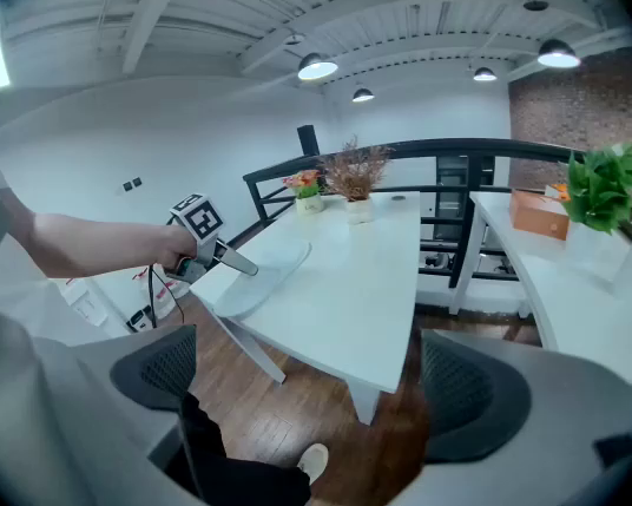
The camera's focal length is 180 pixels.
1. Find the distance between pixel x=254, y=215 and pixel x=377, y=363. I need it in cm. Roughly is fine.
Around 330 centimeters
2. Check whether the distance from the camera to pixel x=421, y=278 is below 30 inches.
No
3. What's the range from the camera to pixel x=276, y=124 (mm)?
Around 3273 millimeters
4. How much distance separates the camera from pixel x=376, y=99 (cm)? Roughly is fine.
Around 372 centimeters
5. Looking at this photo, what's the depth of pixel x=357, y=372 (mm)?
Around 235 millimeters
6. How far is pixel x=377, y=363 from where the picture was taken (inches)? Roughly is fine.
Around 9 inches
